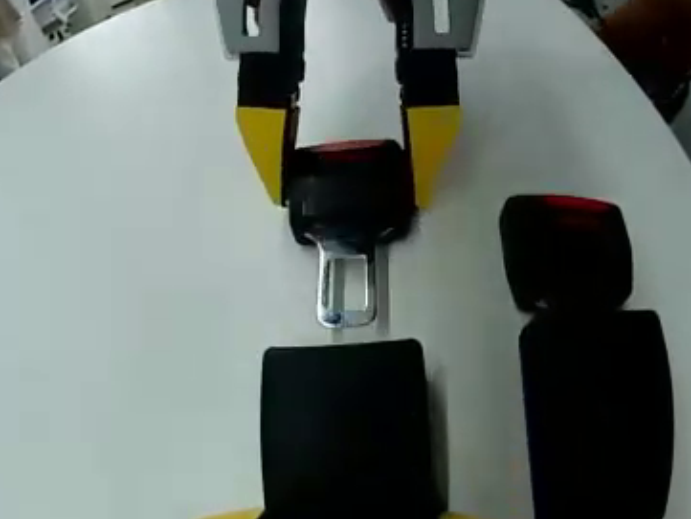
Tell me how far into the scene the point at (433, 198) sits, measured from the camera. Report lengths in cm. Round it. 19 centimetres or so.
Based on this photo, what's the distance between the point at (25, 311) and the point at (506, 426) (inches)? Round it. Straight line: 10 inches.
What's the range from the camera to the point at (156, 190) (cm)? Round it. It's roughly 21 centimetres from the lens.
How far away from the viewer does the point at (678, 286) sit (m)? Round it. Estimated at 0.15 metres.
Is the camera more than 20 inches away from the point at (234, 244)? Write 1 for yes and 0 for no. 0
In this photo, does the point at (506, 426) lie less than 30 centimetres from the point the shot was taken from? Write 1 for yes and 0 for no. 1
